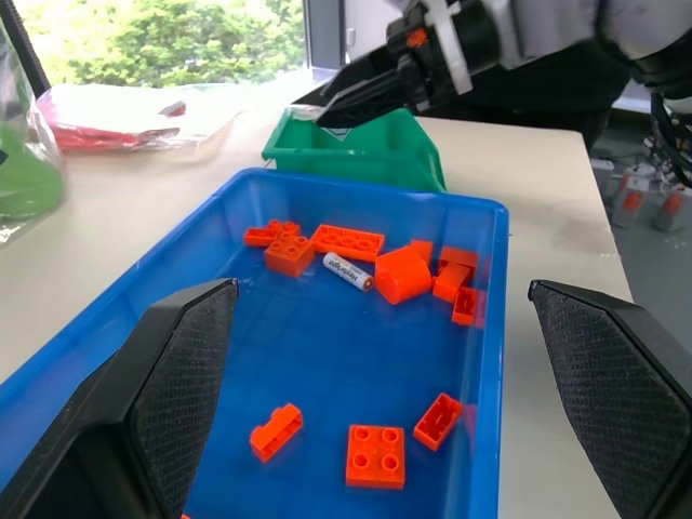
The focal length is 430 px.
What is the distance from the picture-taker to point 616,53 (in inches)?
10.61

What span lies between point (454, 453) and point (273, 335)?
13.9cm

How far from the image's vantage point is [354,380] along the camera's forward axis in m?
0.266

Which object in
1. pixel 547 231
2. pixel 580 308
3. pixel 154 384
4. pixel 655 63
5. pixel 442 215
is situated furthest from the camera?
pixel 547 231

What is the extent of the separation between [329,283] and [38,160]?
0.331 meters

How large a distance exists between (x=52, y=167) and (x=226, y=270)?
0.259 m

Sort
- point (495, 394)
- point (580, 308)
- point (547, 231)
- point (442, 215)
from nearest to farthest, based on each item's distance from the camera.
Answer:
point (580, 308) → point (495, 394) → point (442, 215) → point (547, 231)

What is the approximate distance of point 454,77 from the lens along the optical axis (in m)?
0.274

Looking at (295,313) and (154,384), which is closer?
(154,384)

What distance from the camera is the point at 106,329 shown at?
0.793ft

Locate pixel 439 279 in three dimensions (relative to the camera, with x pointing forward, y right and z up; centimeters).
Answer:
(31.7, 7.0, -1.2)

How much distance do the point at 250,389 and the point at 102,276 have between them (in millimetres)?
187

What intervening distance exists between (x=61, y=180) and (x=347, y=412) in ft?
1.358

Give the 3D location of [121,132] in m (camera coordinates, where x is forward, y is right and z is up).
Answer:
(0.530, -0.282, 0.166)

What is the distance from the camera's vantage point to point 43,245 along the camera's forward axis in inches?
15.95

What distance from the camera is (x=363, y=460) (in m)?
0.218

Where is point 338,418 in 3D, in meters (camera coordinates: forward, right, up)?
(0.244, -0.004, -0.089)

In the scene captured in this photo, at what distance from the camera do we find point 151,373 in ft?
0.202

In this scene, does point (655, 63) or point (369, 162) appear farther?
point (369, 162)

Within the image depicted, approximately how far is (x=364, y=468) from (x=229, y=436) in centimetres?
7.9

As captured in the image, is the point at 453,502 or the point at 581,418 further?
the point at 453,502

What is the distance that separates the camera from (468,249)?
1.126 feet

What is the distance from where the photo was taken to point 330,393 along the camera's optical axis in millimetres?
258
